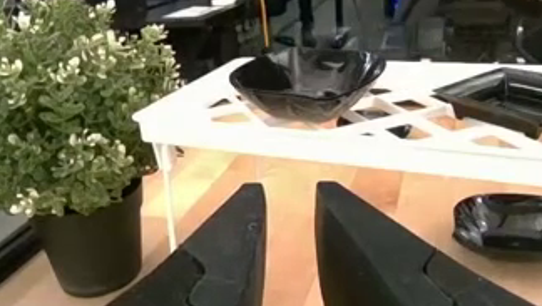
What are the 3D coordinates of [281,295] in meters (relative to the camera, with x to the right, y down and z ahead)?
(0.007, 0.098, 0.386)

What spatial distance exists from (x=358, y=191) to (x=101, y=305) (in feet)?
0.836

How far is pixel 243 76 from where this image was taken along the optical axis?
29.4cm

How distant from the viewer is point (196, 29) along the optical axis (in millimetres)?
2273

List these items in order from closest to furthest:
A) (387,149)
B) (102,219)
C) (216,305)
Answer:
(216,305)
(387,149)
(102,219)

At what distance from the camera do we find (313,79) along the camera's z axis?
28.9cm

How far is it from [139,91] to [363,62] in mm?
139

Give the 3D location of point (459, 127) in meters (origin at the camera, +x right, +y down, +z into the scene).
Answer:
(0.089, -0.012, 0.262)

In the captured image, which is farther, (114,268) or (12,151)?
(114,268)

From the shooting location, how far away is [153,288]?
0.211 feet

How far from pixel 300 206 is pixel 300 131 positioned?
0.799 ft

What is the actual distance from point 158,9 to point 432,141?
7.808 feet

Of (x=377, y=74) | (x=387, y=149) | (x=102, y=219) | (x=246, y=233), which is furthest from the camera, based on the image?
(x=102, y=219)

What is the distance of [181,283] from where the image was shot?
0.213 feet

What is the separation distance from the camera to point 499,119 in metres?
0.258

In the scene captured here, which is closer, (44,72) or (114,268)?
(44,72)

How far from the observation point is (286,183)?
21.59 inches

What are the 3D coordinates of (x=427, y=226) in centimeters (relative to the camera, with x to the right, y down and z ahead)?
(12.8, 6.0, 45.8)

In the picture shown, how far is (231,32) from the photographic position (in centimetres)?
250.0

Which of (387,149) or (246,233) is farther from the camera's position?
(387,149)

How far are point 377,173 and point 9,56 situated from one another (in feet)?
1.210

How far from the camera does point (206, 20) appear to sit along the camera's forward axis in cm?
224.8

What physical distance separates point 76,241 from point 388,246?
0.330 meters
